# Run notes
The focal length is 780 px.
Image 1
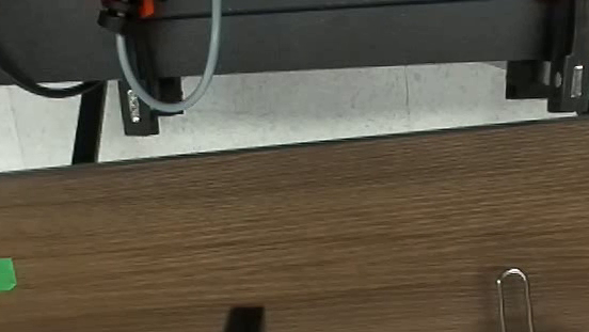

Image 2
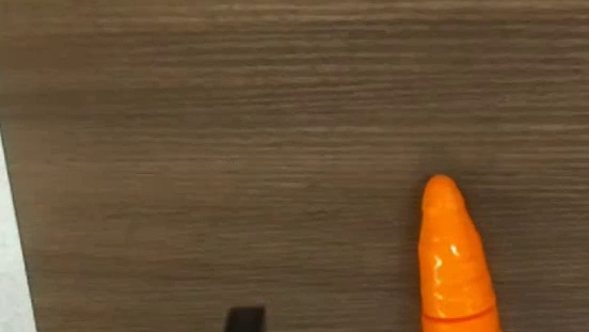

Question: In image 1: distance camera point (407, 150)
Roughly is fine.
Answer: 536 mm

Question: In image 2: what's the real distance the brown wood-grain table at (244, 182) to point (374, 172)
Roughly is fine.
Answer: 59 mm

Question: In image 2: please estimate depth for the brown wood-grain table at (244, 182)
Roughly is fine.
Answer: 358 mm

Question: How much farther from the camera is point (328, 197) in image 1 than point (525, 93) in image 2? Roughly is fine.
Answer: 210 mm

